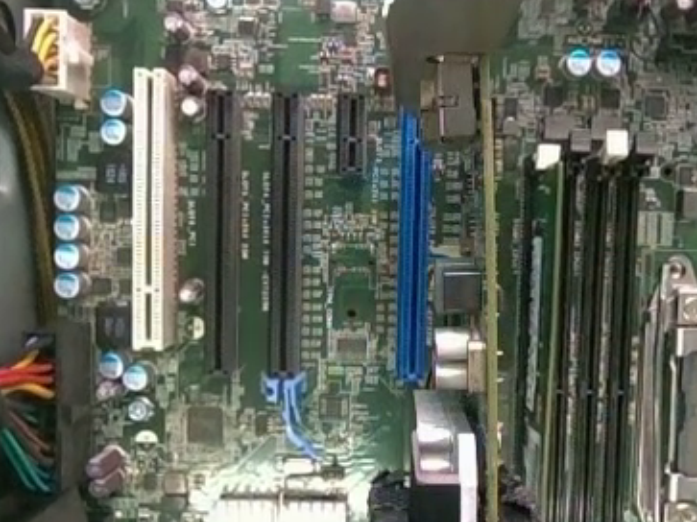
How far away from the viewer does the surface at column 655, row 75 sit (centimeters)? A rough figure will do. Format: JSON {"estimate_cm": 24}
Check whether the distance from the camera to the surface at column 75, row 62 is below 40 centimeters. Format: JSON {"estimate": true}
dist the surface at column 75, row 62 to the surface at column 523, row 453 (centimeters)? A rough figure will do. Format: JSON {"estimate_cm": 18}
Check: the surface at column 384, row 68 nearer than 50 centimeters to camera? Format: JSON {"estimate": true}
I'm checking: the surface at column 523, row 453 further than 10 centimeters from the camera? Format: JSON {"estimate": true}
